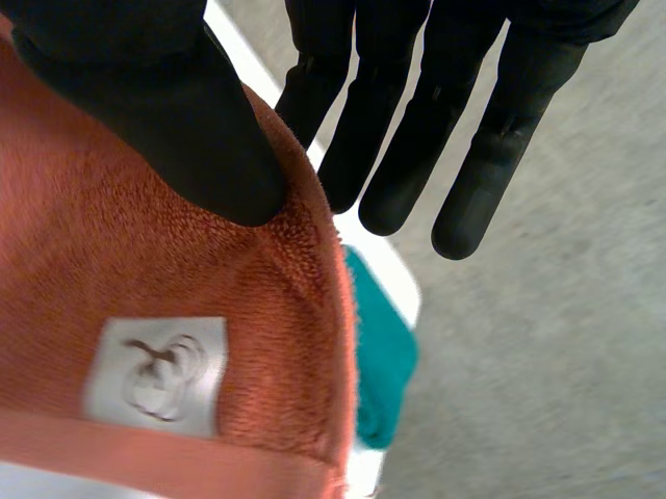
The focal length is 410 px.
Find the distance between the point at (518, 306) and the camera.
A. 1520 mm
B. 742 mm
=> B
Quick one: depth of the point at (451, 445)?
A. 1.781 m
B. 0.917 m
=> B
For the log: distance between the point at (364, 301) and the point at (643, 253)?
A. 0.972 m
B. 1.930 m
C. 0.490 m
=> C
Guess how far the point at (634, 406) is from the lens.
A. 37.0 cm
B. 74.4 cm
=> B
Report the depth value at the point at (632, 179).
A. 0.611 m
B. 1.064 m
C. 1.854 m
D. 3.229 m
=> A
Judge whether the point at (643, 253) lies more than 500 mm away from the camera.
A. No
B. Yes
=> B
